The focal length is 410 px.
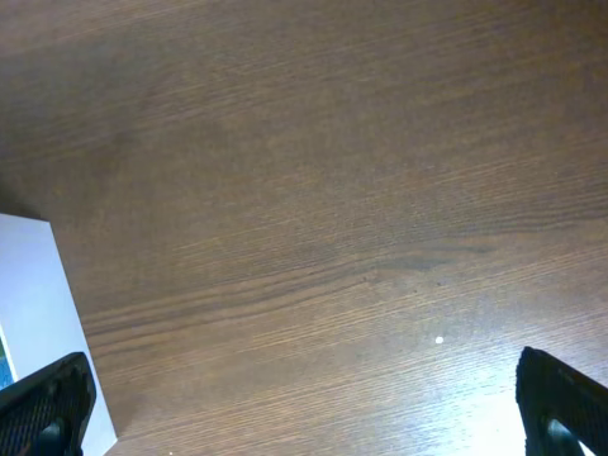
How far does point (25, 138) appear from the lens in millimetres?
343

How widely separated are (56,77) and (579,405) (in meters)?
0.415

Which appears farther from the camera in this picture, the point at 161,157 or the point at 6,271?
the point at 161,157

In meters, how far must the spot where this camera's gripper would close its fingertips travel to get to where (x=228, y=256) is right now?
0.251

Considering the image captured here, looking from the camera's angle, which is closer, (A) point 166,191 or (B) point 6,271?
(B) point 6,271

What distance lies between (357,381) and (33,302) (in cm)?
24.9

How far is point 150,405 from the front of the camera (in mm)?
326

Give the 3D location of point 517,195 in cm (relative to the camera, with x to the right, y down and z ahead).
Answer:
(17.9, -2.7, 35.0)

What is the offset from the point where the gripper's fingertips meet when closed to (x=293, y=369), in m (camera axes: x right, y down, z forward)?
(-0.005, 0.079, 0.237)

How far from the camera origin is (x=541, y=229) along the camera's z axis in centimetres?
34.7

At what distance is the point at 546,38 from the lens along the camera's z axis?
0.364 metres

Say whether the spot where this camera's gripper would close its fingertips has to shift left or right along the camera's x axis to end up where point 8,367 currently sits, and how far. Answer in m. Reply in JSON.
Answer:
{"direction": "left", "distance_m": 0.179}

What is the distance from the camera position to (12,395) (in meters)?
0.069

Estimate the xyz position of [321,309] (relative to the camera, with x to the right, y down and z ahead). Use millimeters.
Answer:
(14, 67, 337)

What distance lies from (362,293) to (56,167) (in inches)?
11.01

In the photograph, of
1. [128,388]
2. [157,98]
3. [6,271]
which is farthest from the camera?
[157,98]

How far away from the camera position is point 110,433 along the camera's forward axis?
1.039 ft

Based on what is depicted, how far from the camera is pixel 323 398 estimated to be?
330 millimetres

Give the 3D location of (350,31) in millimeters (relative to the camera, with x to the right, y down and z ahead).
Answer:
(40, -172, 360)

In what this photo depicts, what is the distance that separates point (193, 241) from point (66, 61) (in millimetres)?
196

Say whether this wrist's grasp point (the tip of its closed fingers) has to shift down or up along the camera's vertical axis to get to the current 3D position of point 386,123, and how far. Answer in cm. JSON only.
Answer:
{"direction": "up", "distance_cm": 12.4}

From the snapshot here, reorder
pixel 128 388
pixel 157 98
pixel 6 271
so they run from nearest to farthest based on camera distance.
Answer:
pixel 6 271 < pixel 128 388 < pixel 157 98

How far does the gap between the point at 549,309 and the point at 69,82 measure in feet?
1.474

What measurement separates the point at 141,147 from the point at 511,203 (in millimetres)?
316

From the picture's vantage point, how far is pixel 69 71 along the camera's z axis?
1.147ft

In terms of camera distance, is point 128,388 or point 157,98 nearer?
point 128,388

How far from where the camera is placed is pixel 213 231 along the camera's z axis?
34.0cm
